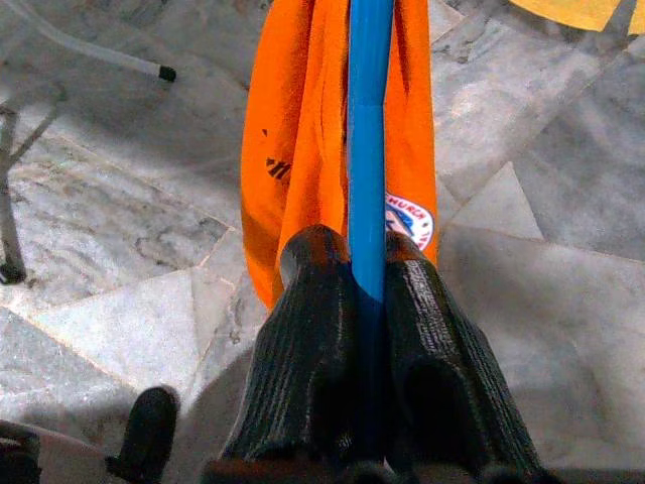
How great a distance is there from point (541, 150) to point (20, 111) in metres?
1.046

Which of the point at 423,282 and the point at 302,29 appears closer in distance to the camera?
the point at 423,282

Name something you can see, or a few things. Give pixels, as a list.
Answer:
- blue hanger [370,130]

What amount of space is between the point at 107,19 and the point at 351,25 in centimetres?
106.1

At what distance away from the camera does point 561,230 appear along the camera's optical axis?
752 millimetres

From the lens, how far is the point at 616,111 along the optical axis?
2.748 feet

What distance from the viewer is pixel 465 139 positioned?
0.809 m

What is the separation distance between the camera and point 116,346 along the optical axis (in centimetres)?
66.0

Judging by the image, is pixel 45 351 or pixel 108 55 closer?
pixel 45 351

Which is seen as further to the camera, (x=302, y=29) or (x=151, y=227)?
(x=151, y=227)

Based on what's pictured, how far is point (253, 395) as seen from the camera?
58 millimetres

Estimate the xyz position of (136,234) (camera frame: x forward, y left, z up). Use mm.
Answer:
(727, 328, 8)

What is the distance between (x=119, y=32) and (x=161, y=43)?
0.334 ft

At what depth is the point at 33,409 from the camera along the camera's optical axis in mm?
626

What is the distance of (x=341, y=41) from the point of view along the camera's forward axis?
10.4 centimetres

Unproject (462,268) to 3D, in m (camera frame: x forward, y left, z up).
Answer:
(0.724, -0.250, -0.053)

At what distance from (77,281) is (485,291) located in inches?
27.72

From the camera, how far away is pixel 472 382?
58 millimetres
